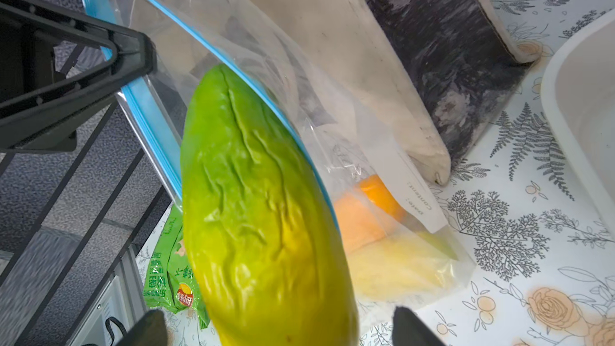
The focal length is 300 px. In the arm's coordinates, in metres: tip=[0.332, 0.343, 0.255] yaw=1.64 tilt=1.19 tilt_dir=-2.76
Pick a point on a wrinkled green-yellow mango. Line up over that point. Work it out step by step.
Wrinkled green-yellow mango: at (258, 209)
Going straight down, the gripper lands at: (275, 324)
Error right in the image: about 0.007 m (measured parallel to the ground, though from here the point appears left of the landing spot)
Error up in the image: about 0.029 m
Image right, in the arm's axes = (cos(yaw), sin(yaw)) = (cos(1.64), sin(1.64)) = (-0.069, 0.998)
Image up, in the arm's axes = (-sin(yaw), cos(yaw)) = (-0.998, -0.069)
Move = error right * image right + error up * image up = 0.007 * (-0.069, 0.998) + 0.029 * (-0.998, -0.069) = (-0.029, 0.005) m
New position = tip + move = (0.332, 0.343) + (-0.029, 0.005) = (0.303, 0.348) m
Distance to move = sqrt((-0.029)^2 + 0.005^2) = 0.029 m
Already lined up (within 0.02 m)? 0.029 >= 0.02, so no
